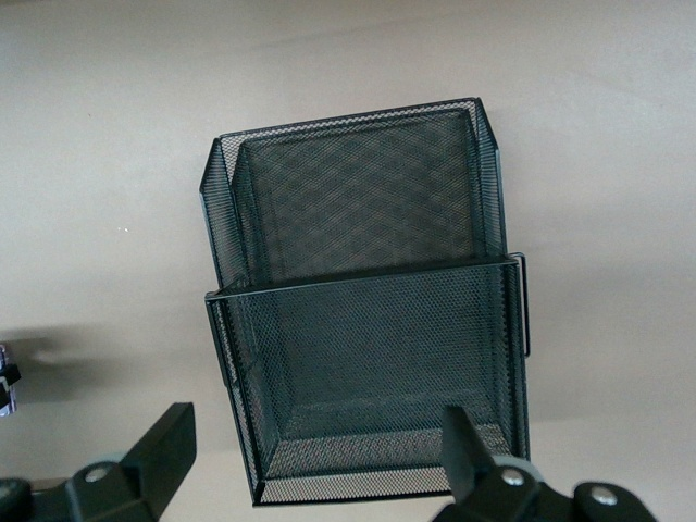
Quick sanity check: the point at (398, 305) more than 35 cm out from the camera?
yes
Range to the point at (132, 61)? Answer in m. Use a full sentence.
The point at (132, 61) sits 0.452 m from the camera.
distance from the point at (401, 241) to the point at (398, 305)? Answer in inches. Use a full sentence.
The point at (401, 241) and the point at (398, 305) are 2.8 in apart.
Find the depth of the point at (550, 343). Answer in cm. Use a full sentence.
Measured from the camera, the point at (550, 343) is 47.7 cm away.
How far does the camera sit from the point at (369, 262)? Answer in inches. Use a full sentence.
Along the camera's viewing axis, the point at (369, 262) is 18.7 in out.
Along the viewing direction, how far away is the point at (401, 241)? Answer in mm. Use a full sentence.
Measured from the camera, the point at (401, 241) is 467 mm away.
